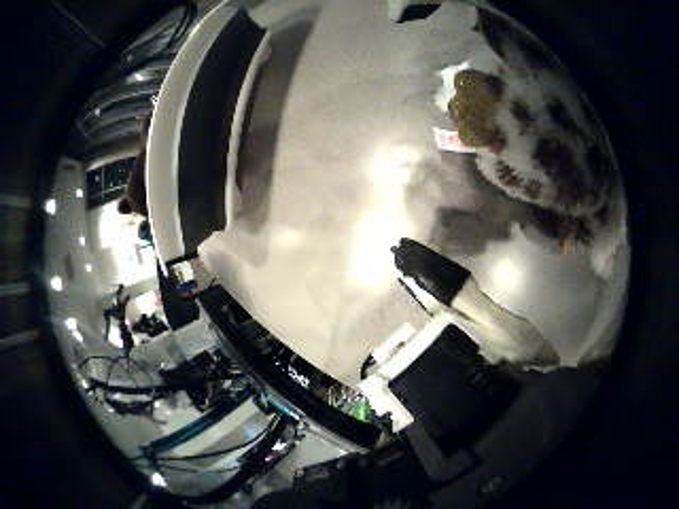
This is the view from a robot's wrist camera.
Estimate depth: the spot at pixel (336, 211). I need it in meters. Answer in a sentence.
The distance from the camera to the spot at pixel (336, 211) is 0.132 meters.

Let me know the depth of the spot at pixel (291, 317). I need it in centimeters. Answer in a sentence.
The spot at pixel (291, 317) has a depth from the camera of 21.1 centimeters.

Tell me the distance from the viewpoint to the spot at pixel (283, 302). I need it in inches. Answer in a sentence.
The distance from the camera to the spot at pixel (283, 302) is 8.4 inches.

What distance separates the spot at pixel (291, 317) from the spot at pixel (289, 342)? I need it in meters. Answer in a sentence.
The real-world distance between the spot at pixel (291, 317) and the spot at pixel (289, 342) is approximately 0.068 meters.

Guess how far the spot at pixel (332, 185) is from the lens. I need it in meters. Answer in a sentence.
The spot at pixel (332, 185) has a depth from the camera of 0.128 meters.

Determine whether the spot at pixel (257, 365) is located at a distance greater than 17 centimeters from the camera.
Yes

